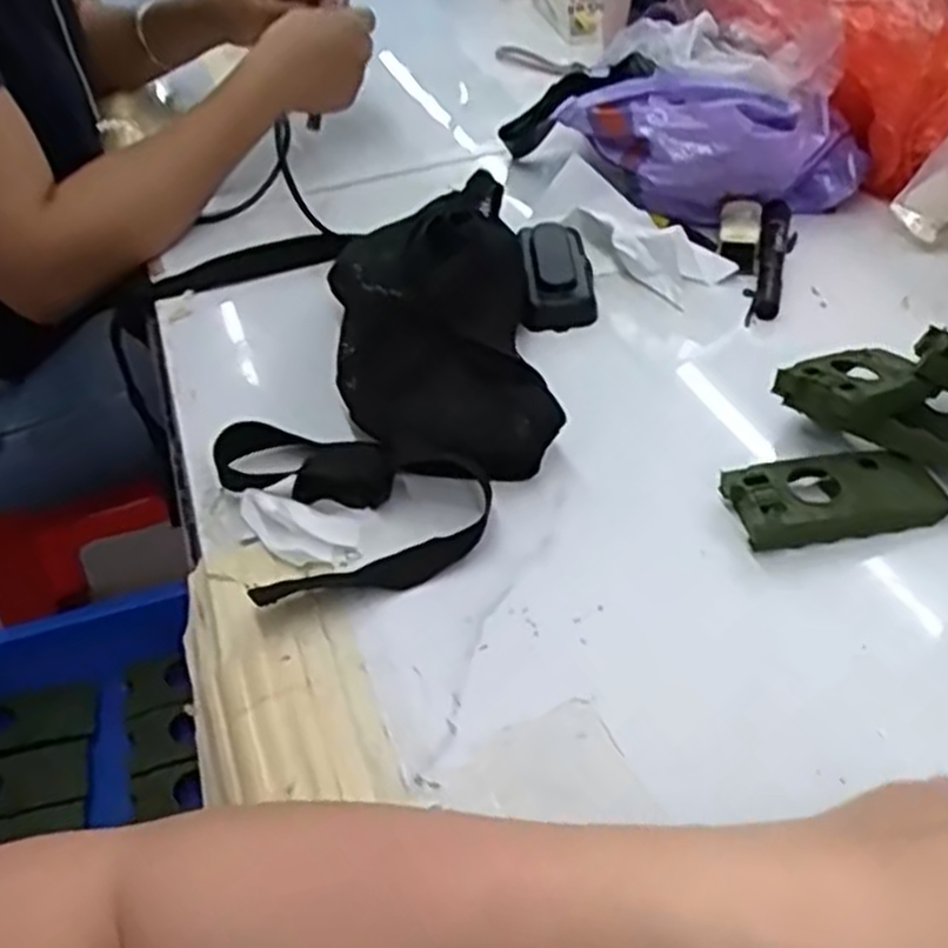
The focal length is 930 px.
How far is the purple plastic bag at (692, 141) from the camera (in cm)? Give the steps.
Edges: (554, 119), (867, 171)
Physical size ≈ 23.2 cm
Size in the image = √((867 - 554)² + (171 - 119)²) = 317 px
Depth = focal length × physical size / size in the image = 930 × 23.2 / 317 = 68.1 cm
